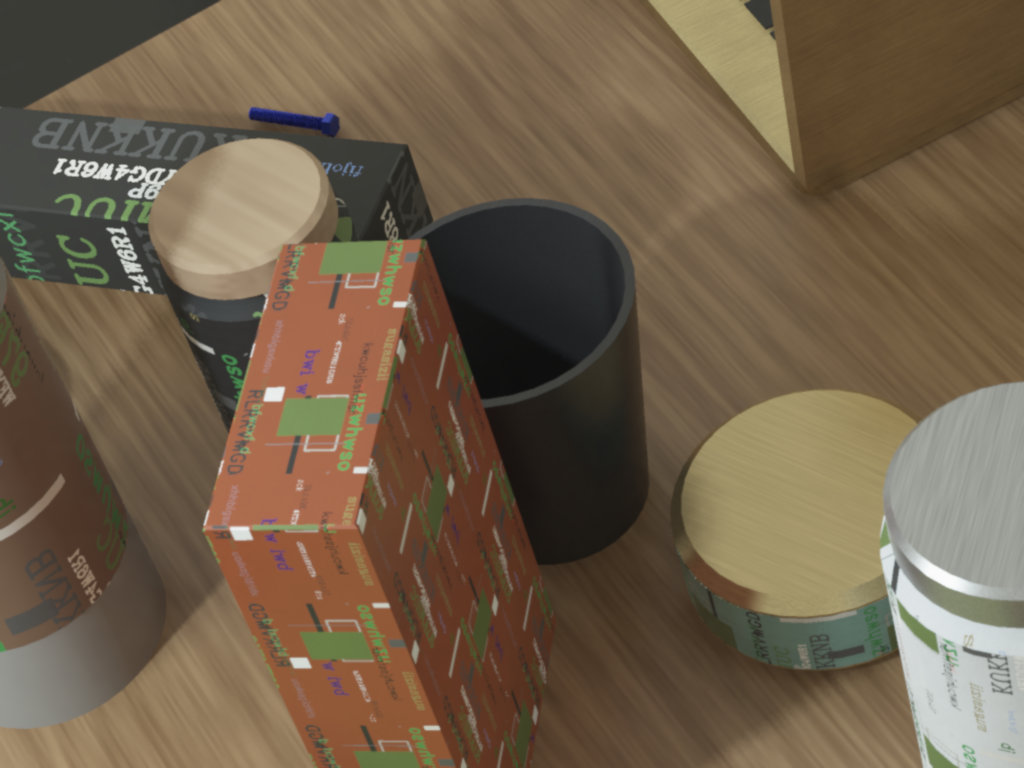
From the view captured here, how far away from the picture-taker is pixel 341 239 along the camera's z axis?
2.900ft

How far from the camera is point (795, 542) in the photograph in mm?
861

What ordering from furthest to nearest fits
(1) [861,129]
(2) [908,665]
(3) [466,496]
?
(1) [861,129] > (3) [466,496] > (2) [908,665]

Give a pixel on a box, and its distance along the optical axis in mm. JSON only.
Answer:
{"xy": [379, 522], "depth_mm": 737}

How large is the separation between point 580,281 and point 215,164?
116 mm

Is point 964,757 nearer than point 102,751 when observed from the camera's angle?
Yes

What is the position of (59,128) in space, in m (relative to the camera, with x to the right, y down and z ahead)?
(-0.159, -0.090, 1.045)

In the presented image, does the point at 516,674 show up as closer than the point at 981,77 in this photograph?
Yes

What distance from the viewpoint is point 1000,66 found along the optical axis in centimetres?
98.9

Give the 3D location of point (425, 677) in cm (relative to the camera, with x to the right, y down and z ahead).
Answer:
(-2.2, 7.6, 77.2)

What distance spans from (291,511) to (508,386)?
22.2cm

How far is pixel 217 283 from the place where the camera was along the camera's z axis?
0.87 m

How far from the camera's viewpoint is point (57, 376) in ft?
2.85

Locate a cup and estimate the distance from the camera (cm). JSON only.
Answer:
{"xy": [534, 330], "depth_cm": 92.8}

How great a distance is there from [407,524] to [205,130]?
305 mm

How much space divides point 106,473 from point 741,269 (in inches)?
8.83

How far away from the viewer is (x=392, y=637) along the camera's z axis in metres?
0.75

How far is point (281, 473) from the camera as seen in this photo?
736 millimetres

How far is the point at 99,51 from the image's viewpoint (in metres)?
2.60
